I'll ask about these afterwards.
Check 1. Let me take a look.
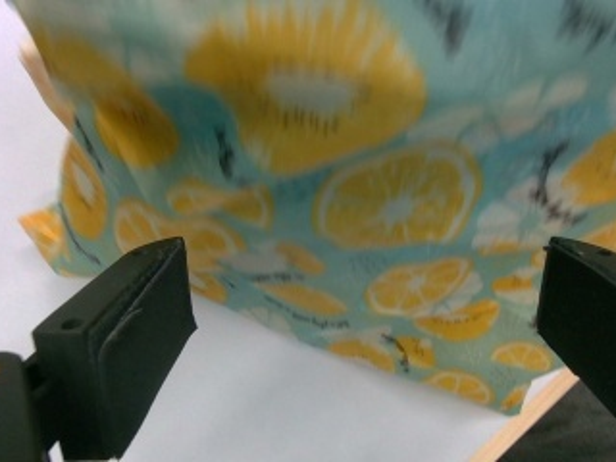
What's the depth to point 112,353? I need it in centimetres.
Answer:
6.6
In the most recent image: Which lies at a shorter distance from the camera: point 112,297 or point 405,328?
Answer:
point 112,297
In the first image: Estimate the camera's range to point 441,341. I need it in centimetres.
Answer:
24.8
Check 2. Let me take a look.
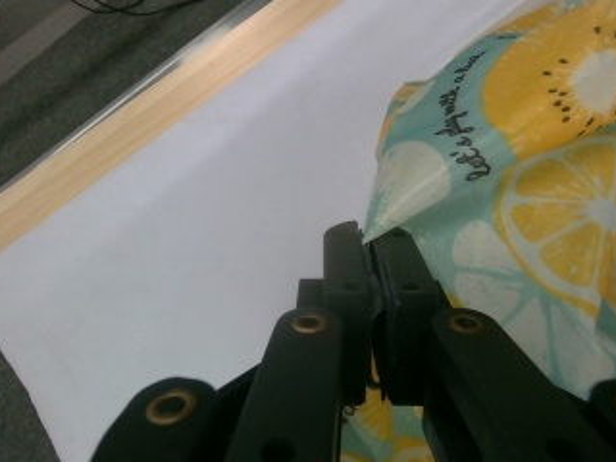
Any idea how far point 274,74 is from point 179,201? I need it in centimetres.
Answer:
16.1
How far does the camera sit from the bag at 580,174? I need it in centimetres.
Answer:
12.0
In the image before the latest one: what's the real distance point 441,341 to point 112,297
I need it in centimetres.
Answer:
21.8
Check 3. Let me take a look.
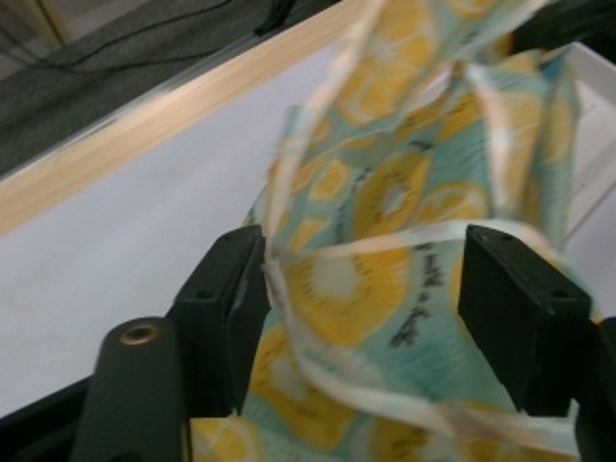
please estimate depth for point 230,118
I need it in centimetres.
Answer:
46.6
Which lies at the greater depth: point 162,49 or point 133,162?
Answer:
point 162,49
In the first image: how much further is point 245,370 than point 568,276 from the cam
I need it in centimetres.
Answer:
19.2
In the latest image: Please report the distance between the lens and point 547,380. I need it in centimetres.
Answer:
7.1
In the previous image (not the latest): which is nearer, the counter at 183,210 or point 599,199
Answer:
point 599,199
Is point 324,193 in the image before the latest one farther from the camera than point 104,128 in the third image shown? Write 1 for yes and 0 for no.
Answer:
0
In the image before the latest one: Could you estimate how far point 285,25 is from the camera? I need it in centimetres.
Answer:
46.0
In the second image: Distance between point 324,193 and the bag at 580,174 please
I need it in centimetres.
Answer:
27.3
